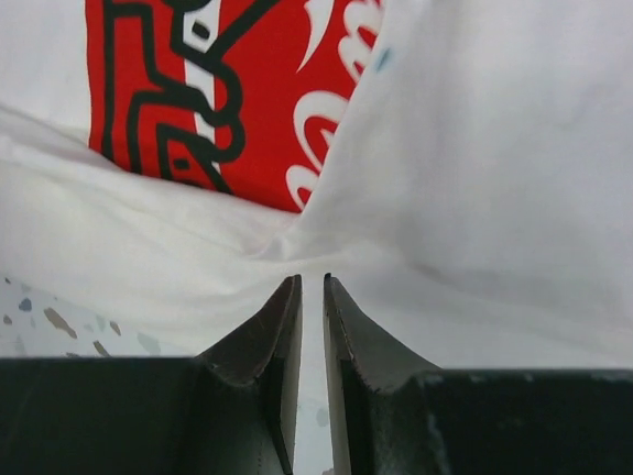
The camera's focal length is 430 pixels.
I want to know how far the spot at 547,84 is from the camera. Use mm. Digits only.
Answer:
148
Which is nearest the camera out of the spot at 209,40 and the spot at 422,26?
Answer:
spot at 422,26
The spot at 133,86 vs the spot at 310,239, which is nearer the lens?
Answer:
spot at 310,239
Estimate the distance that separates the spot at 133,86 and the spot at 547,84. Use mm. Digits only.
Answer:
185
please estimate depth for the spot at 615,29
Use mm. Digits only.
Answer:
138
